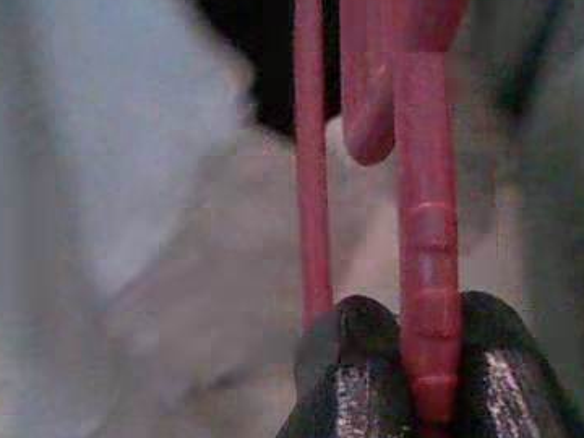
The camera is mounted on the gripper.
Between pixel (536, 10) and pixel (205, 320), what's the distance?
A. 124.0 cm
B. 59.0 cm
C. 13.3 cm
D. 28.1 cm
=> B
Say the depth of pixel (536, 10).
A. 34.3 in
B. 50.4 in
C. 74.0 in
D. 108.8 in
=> A
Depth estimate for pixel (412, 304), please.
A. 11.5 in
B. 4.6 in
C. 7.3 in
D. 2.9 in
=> D
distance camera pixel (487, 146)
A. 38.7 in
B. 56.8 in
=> A
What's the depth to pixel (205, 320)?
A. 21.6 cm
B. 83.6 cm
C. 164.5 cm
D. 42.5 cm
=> B
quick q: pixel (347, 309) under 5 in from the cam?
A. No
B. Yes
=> B
